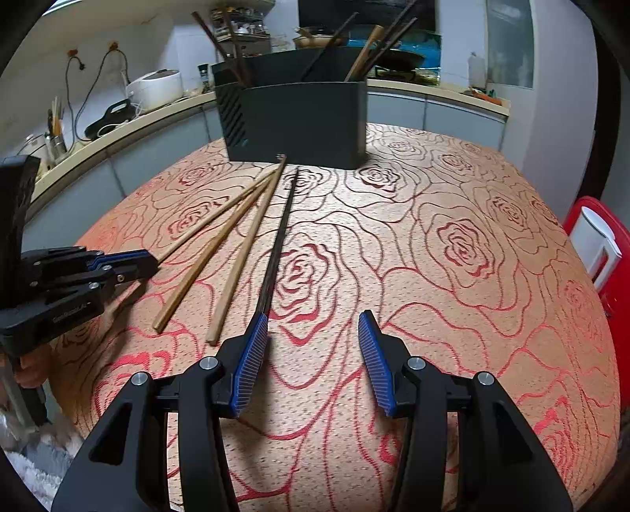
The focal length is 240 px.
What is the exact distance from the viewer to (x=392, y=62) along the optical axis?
2.835 feet

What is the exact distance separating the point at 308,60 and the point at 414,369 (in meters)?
0.343

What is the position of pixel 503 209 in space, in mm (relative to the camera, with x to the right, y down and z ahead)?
(230, -59, 221)

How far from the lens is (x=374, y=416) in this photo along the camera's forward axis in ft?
0.313

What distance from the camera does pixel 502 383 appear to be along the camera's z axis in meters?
0.093

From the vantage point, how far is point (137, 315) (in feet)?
0.465

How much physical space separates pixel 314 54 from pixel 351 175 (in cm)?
17.4

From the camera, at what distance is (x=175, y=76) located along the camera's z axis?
773mm

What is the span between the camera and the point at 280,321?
139 mm

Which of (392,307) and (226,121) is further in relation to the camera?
(226,121)

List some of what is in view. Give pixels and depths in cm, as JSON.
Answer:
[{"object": "black chopstick", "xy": [280, 244], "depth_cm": 18.8}]

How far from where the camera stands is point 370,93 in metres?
0.881

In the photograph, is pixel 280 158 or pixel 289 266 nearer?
pixel 289 266

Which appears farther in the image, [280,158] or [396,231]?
[280,158]

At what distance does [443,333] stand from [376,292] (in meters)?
0.051

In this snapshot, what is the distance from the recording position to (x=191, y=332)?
134 millimetres

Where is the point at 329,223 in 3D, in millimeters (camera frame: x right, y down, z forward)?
(14, -30, 208)
